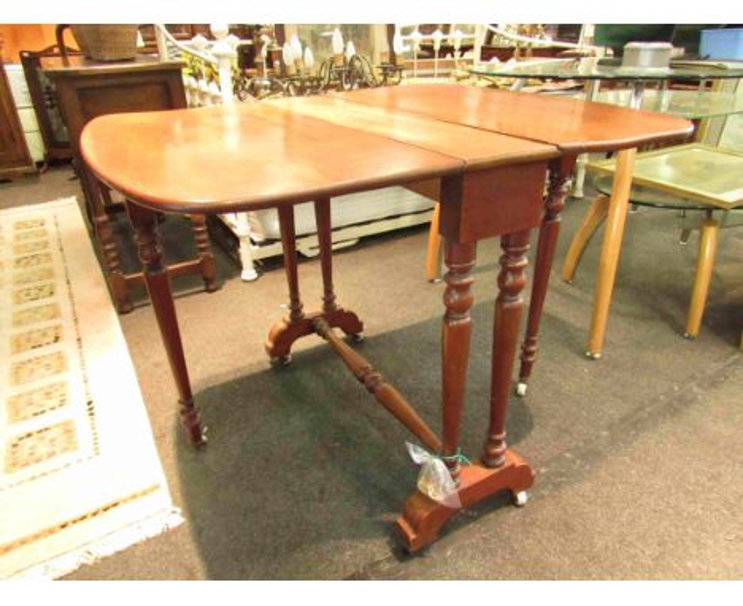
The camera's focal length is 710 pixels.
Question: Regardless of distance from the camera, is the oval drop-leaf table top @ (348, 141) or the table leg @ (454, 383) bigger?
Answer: The oval drop-leaf table top.

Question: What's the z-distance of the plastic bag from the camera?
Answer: Approximately 1.33m.

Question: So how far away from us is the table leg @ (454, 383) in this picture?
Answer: Approximately 1.27m.

